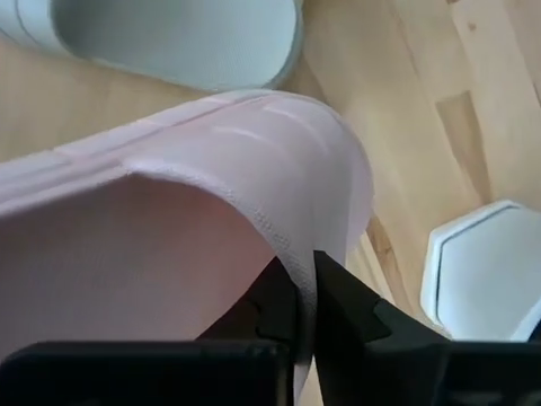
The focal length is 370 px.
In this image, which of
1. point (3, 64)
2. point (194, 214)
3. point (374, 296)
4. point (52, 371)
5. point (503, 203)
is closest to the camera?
point (52, 371)

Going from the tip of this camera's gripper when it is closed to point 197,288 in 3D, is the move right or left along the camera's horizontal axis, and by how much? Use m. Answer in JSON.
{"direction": "left", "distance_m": 0.038}

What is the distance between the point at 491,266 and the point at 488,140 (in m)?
0.123

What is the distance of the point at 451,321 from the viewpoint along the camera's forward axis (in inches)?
11.09

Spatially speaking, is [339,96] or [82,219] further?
[339,96]

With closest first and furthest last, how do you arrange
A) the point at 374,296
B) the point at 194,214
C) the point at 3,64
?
the point at 374,296 → the point at 194,214 → the point at 3,64

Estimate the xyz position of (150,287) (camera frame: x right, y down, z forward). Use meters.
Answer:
(-0.042, 0.029, 0.127)

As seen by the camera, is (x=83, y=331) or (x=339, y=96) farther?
(x=339, y=96)

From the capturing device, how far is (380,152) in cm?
31.2

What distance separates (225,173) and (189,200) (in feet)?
0.144

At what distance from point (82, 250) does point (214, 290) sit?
0.051 m

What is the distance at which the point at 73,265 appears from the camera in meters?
0.105

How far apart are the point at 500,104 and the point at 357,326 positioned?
0.324 meters

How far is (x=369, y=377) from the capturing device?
56 mm

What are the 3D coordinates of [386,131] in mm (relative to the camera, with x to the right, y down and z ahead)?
(98, -61, 310)

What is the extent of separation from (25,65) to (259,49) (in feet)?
0.573

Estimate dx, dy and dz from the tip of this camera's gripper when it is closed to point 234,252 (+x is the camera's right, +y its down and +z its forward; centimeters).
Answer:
(-2.5, -0.1, 3.1)

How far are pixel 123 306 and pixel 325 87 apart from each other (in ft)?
0.808

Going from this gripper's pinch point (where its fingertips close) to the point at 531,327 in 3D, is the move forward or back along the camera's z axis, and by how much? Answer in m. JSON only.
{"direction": "forward", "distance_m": 0.081}

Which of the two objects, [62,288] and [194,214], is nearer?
[62,288]

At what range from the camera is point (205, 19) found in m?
0.229

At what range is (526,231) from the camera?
0.798ft

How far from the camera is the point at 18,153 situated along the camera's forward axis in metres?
0.269

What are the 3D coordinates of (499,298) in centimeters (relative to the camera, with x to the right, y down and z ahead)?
(14.3, 5.9, 22.4)

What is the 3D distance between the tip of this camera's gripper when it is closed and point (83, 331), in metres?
0.071

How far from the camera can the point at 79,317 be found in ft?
0.360

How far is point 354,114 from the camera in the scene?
12.15 inches
